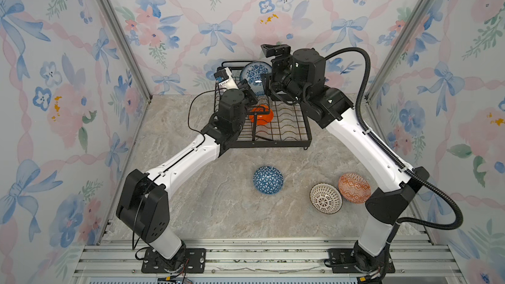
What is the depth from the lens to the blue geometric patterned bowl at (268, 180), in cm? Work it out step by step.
Opposite edges: (253, 180), (284, 180)
Real span ≈ 11.8 cm
Apparent span = 284 - 253 = 31 px
Focal length ≈ 230 px
Depth = focal length × real span / apparent span = 230 × 11.8 / 31 = 87.5 cm
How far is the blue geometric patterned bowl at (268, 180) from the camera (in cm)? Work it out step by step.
Opposite edges: (268, 166), (268, 195)
Real span ≈ 10.9 cm
Apparent span = 195 - 166 = 29 px
Depth = focal length × real span / apparent span = 230 × 10.9 / 29 = 86.4 cm
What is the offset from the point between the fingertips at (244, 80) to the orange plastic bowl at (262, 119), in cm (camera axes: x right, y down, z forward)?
8.1, 13.1, 30.4
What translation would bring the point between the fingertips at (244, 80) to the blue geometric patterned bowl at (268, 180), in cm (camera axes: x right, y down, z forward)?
9.6, 37.4, 14.2
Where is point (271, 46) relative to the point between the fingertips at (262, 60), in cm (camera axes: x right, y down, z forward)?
2.1, -2.4, -5.3
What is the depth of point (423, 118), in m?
0.890
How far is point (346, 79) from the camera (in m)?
1.182
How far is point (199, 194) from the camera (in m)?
0.900
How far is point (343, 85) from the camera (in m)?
1.208
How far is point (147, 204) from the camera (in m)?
0.435
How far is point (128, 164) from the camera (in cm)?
103.8
